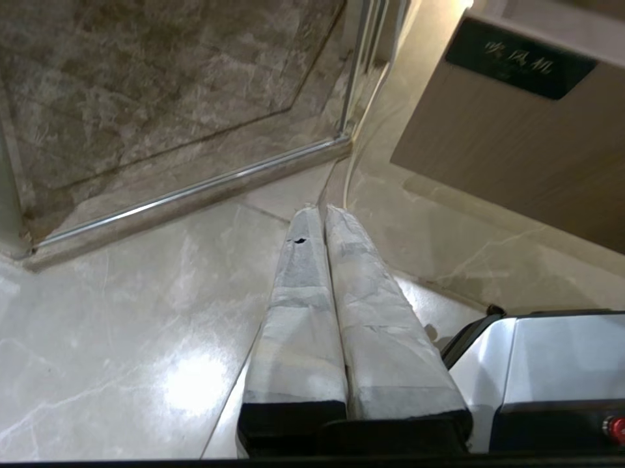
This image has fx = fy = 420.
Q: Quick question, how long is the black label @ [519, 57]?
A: 9.4 centimeters end to end.
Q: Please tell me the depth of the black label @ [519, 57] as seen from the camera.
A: It's roughly 30.1 centimeters from the lens.
